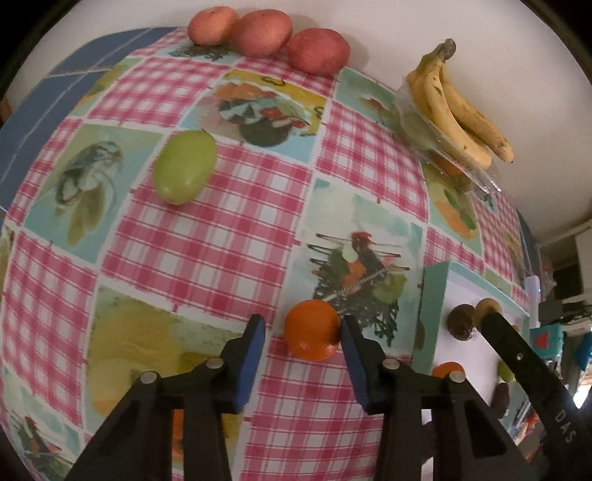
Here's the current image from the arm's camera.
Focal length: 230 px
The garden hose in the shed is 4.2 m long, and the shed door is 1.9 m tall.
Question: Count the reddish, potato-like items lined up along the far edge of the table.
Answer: There are three of them.

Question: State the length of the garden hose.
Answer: 4.2 m

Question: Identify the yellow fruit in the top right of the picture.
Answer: Bananas

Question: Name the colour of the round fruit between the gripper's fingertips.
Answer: Orange

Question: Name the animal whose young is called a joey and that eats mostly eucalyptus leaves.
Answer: Koala

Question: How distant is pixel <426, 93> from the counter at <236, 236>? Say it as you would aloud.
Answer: twenty-three centimetres

